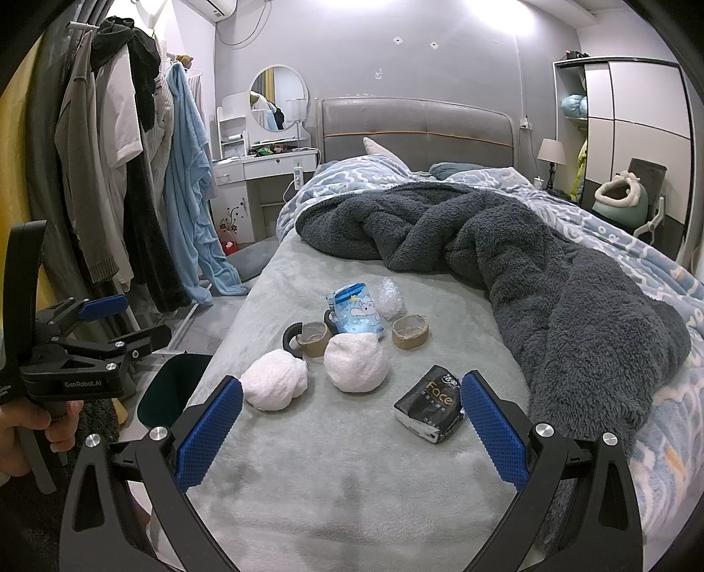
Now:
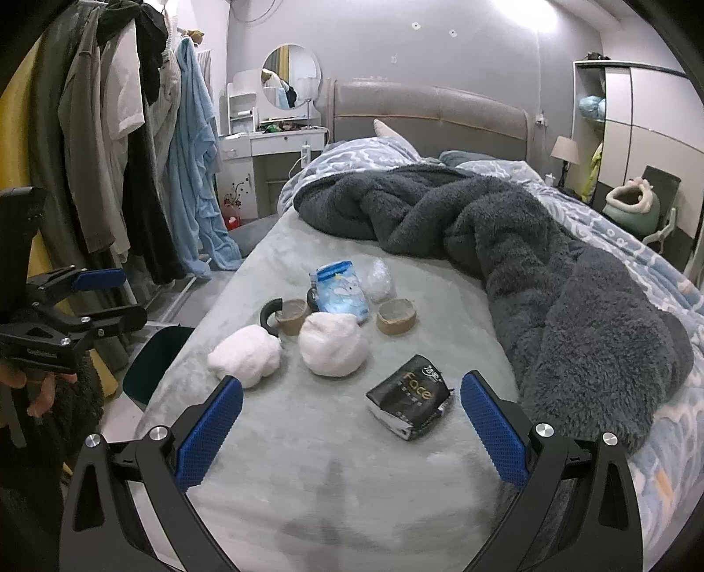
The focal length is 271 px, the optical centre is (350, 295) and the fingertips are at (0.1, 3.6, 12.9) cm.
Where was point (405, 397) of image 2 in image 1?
[429, 404]
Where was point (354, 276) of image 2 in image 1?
[368, 296]
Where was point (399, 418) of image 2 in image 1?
[427, 424]
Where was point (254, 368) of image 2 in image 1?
[285, 391]
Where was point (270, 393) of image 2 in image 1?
[302, 413]
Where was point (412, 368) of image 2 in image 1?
[432, 378]
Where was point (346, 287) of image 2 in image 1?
[362, 308]
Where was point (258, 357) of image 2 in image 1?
[288, 380]
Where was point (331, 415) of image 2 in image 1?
[361, 428]
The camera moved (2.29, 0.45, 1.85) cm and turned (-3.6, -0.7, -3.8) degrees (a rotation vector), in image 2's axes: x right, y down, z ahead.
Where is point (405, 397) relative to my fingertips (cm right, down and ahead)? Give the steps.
Match in image 1: (429, 404)
Lens distortion: too large to triangulate
Estimated depth ≈ 21.6 cm
Right of the camera ≈ 4.7 cm
Down from the camera ≈ 8.7 cm
From the fingertips = (right, down, depth) - fingertips = (4.7, 8.7, 21.6) - (0.1, 3.6, 12.9) = (4.6, 5.1, 8.7) cm
Between the fingers? no
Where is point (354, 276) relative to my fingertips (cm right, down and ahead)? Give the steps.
Match in image 1: (368, 296)
Lens distortion: small
Without the rotation = (368, 296) rotated by (3.6, 0.7, 3.8) degrees = (372, 280)
Shift in x = 372 - 354 = 18 px
Pixels from centre = 372 - 350 = 22 px
Depth = (focal length · move right - pixels from centre · move ahead) / shift = (271 · 2.29 - 22 · 1.85) / 18 = (620.59 - 40.7) / 18 = 579.89 / 18 = 32.2 cm
Right of the camera = (x - centre x) · depth / focal length = (354 - 350) · 32.2 / 271 = 0.5 cm
Down from the camera = (y - centre y) · depth / focal length = (276 - 295) · 32.2 / 271 = -2.3 cm
From the fingertips = (right, down, depth) - fingertips = (0.5, -2.3, 32.2) - (0.1, 3.6, 12.9) = (0.4, -5.9, 19.3) cm
Between the fingers? no
